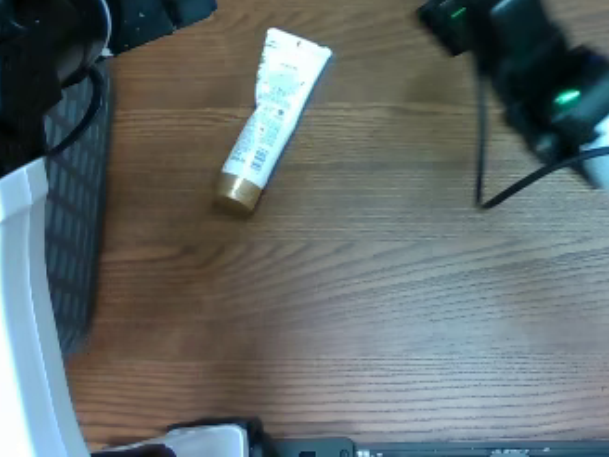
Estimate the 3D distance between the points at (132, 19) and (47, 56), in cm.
13.0
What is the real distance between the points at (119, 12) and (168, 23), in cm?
2.7
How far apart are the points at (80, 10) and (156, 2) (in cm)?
5.9
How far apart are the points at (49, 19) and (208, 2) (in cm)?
11.9
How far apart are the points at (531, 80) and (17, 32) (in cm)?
33.9
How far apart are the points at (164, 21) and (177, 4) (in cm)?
2.0
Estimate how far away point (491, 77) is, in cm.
62.6
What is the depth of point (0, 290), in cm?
34.6
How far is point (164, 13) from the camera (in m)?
0.497
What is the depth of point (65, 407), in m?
0.395
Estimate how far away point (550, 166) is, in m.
0.578
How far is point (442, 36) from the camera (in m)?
0.711
